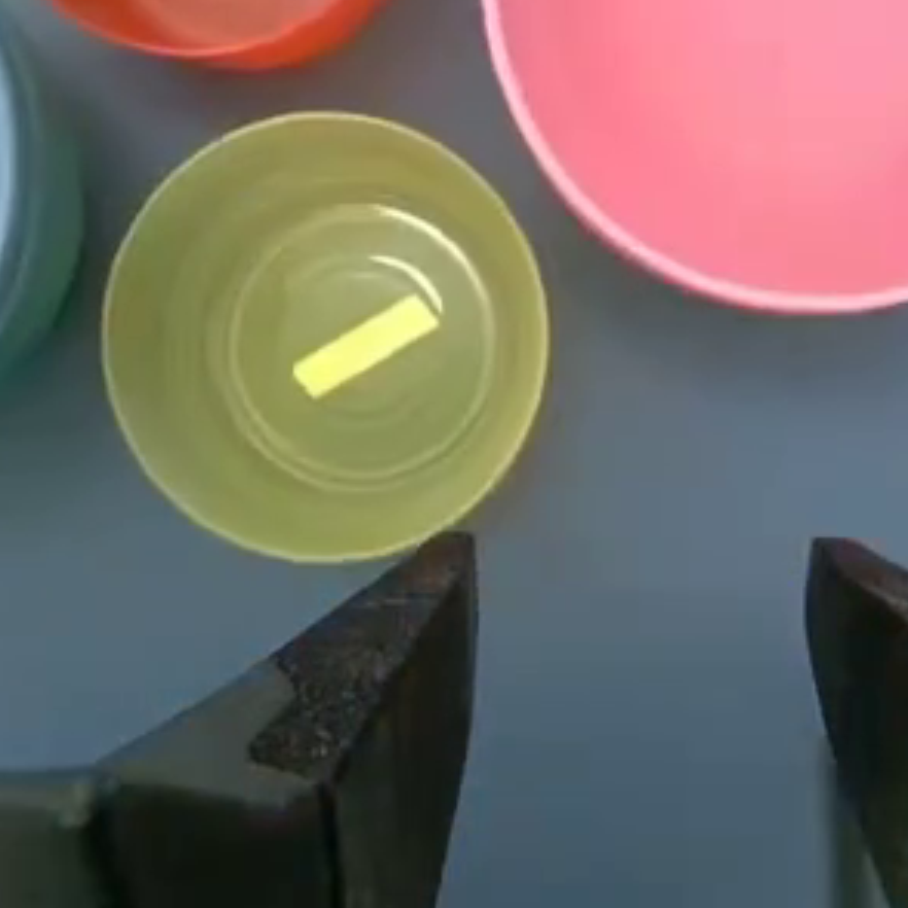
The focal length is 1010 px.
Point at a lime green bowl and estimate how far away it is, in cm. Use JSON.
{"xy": [325, 319], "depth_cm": 30.1}
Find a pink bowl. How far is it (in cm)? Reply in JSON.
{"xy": [832, 35], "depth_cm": 25.1}
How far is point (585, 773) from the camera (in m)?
0.30
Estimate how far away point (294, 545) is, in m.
0.27
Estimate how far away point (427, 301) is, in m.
0.30
